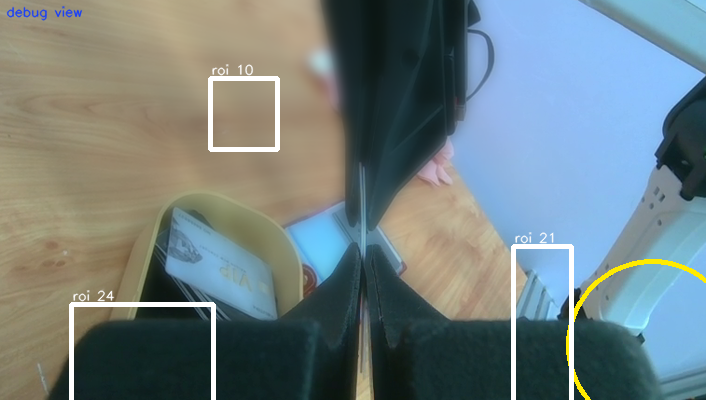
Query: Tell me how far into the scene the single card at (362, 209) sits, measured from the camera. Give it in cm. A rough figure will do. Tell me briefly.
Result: Its depth is about 18 cm.
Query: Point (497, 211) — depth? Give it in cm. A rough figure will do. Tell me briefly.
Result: I'd say 82 cm.
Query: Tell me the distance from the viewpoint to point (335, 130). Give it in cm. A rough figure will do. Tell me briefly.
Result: I'd say 53 cm.
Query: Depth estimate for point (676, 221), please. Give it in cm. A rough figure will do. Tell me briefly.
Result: About 34 cm from the camera.
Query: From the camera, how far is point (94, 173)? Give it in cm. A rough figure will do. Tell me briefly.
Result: 26 cm, roughly.
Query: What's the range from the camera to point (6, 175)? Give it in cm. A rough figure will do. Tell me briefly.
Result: I'd estimate 23 cm.
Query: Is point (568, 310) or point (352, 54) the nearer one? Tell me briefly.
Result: The nearer one is point (352, 54).
